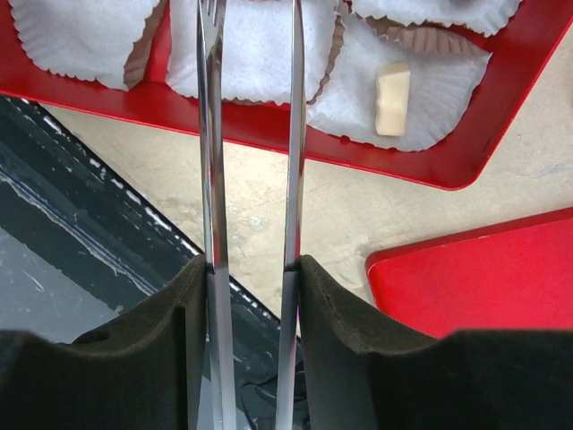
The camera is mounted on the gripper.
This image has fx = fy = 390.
* **d(the spot at pixel (556, 131), the spot at pixel (551, 159)) (mm):** 19
* **camera depth of the spot at pixel (217, 114) (mm):** 122
* **lens-to-spot at pixel (551, 159) distance (mm):** 252
